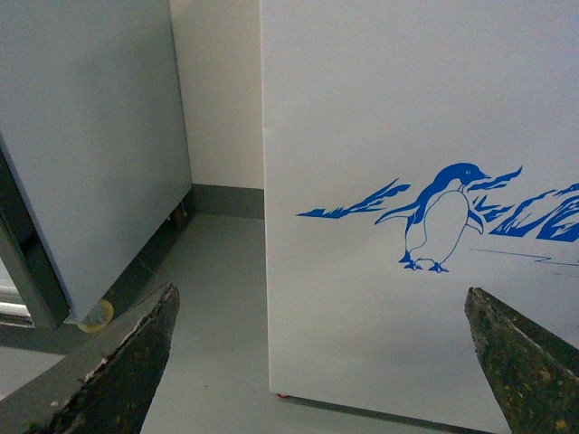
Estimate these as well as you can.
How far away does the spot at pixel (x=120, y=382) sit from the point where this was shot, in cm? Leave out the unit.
7.1

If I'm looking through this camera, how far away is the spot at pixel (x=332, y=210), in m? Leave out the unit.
0.371

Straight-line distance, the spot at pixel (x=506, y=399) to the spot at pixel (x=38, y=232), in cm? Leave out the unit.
60.8

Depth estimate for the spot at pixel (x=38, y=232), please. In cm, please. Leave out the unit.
52.4

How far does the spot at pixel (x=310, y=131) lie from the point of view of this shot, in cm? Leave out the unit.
33.1

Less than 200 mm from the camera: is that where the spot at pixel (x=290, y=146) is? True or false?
False.

